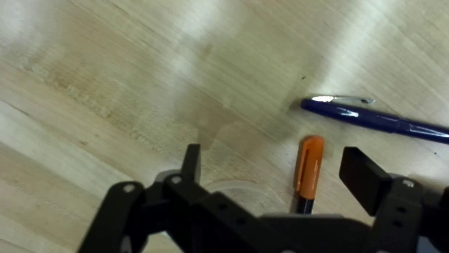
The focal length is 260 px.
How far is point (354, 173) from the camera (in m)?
0.144
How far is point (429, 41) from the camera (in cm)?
15.5
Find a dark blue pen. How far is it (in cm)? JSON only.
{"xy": [379, 121], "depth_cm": 15.6}
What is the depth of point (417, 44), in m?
0.155
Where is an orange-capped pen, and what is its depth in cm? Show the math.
Pixel: (310, 169)
Edges: (294, 172), (318, 176)
Size in pixels = √((318 − 294)² + (176 − 172)²) = 24 px
Physical size ≈ 1.6 cm
Depth = focal length × physical size ÷ size in pixels = 260 × 1.6 ÷ 24 = 17.3 cm
